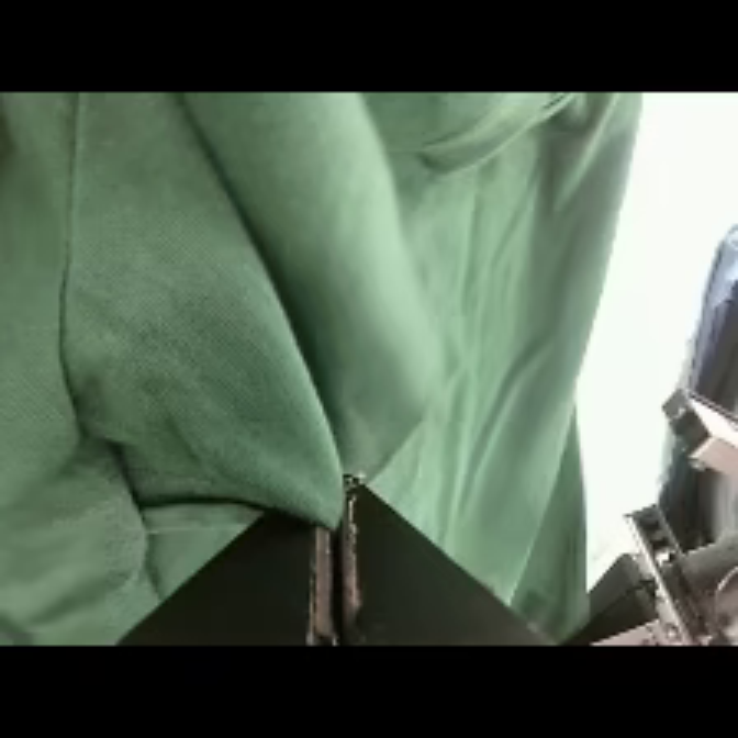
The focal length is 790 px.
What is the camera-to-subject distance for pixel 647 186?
44.6 cm

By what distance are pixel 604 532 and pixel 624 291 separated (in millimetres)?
200

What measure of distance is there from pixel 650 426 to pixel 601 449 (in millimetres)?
93

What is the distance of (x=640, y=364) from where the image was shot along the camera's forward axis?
0.53 m

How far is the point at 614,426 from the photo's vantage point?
0.53 m

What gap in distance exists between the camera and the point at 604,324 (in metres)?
0.46

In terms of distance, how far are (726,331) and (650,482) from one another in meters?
0.14

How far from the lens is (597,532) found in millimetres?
570

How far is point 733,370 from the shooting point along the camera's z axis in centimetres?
64.3

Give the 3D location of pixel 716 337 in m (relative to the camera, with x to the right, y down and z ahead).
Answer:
(0.301, -0.036, 0.640)

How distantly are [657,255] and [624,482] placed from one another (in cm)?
18.0

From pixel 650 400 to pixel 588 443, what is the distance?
10.3cm

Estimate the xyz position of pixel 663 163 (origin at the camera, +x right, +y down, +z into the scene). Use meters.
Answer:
(0.184, -0.126, 0.454)

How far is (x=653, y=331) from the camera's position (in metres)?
0.53

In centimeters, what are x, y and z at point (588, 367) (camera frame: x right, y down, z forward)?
(14.2, -0.8, 46.0)

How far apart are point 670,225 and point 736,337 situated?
0.20 m

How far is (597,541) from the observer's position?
0.58 m

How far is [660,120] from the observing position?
0.43m
